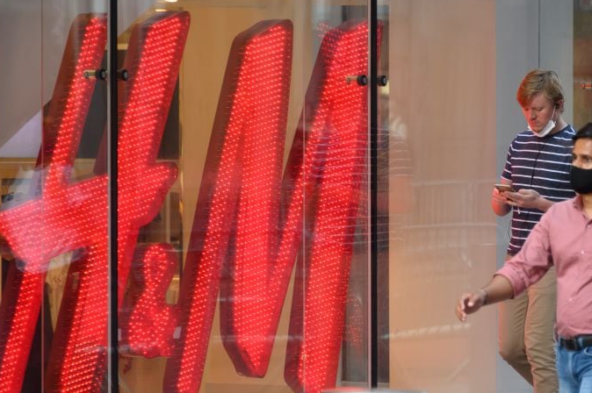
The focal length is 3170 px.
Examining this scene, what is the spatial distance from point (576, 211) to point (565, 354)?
0.59 metres

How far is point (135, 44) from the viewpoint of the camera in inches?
716

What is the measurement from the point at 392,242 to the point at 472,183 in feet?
3.43

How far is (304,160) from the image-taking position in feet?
63.3

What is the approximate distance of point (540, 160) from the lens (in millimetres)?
17763

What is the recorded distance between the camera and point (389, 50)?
780 inches

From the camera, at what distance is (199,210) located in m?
18.7

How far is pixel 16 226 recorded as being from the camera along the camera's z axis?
57.9 ft

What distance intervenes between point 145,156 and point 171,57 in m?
0.62

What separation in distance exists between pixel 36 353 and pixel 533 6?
482cm

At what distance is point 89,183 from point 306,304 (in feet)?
6.81

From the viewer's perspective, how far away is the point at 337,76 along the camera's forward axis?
19.4m

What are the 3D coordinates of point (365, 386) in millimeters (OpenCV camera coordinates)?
(429, 1170, 19499)

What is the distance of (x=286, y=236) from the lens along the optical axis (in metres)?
19.2

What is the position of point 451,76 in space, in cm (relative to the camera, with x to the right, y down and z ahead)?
(100, -77, 2042)

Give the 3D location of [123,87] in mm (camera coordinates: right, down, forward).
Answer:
(-984, -624, 18123)

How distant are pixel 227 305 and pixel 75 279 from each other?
1315 mm

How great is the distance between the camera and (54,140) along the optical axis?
17750mm
